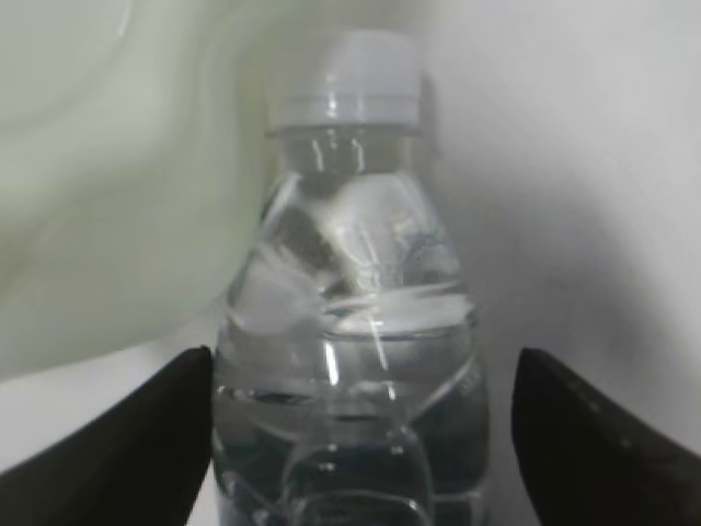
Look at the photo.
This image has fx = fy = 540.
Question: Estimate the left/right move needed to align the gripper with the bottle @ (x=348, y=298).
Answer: 3mm left.

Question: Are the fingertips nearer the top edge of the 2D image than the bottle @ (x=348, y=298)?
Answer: No.

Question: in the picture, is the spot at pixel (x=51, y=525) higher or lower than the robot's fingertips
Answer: Lower.

